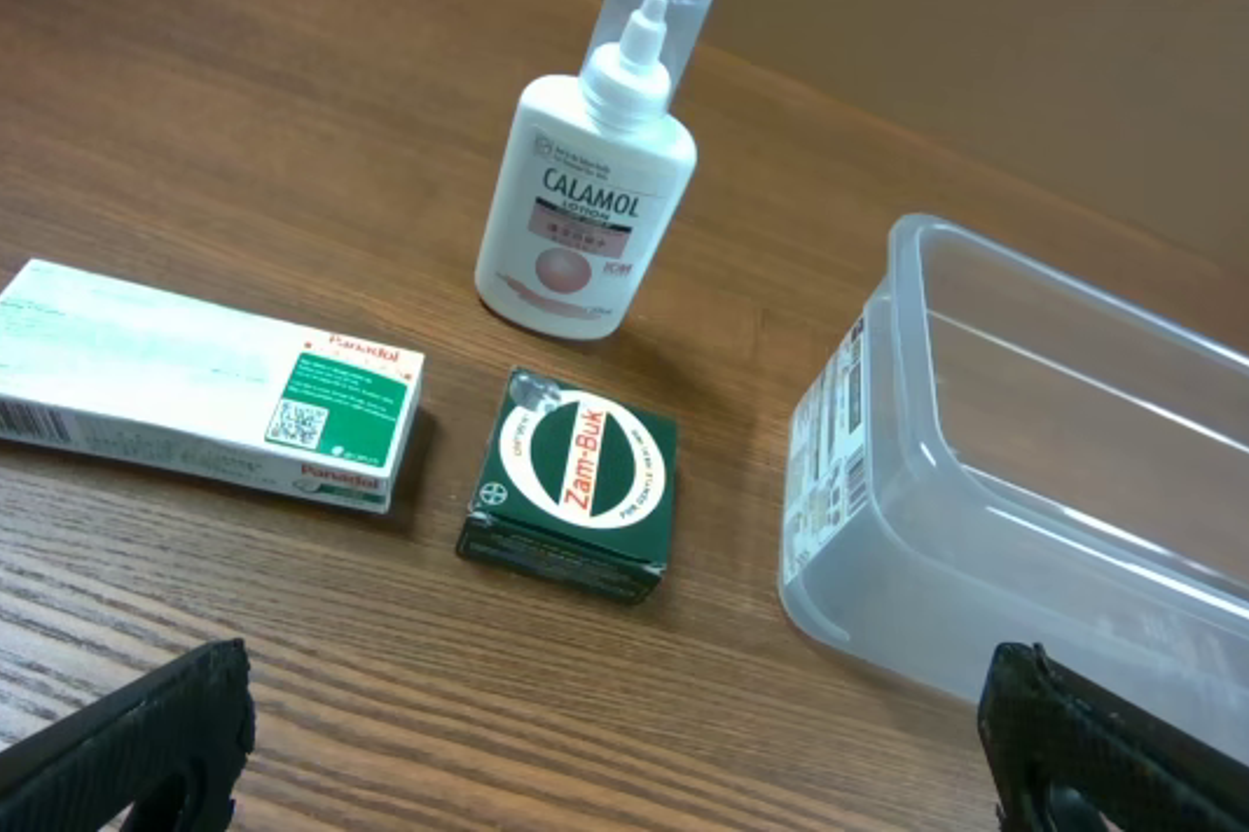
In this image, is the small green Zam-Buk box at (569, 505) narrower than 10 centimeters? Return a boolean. true
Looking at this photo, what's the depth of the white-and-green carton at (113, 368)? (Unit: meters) 0.21 meters
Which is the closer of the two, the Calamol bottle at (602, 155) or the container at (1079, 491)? the Calamol bottle
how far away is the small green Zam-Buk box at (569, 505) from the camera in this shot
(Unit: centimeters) 23 centimeters
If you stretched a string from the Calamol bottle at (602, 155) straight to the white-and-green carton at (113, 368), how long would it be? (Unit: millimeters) 156 millimeters
